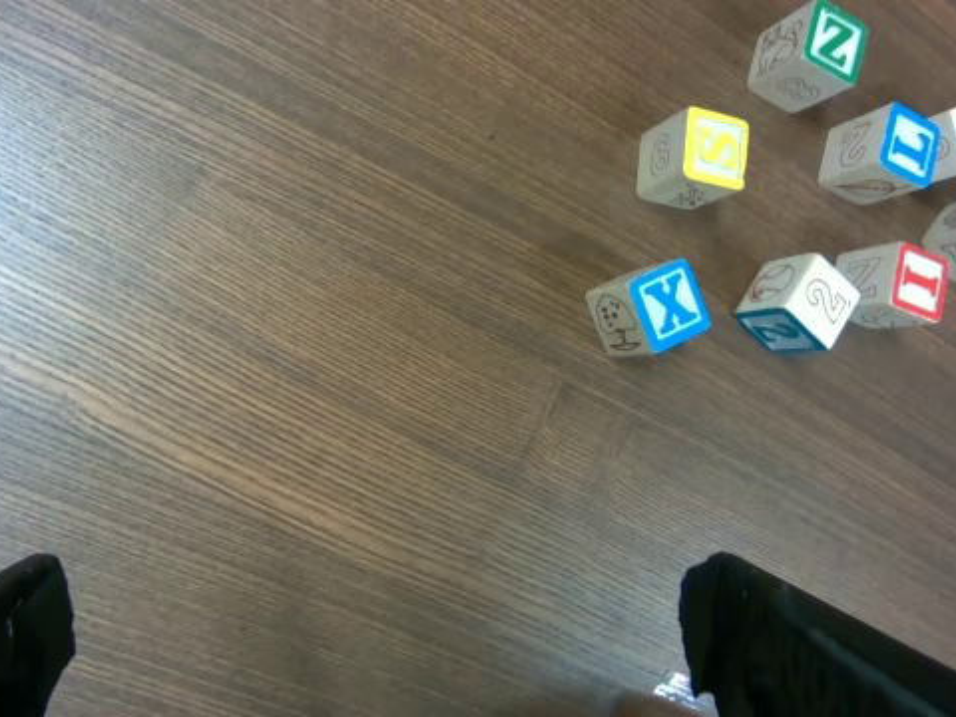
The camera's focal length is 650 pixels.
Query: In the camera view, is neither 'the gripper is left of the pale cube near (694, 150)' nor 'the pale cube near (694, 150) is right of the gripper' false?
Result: yes
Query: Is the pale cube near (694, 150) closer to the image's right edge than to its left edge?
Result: yes
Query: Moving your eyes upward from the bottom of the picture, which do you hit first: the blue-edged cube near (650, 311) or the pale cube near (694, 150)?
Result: the blue-edged cube
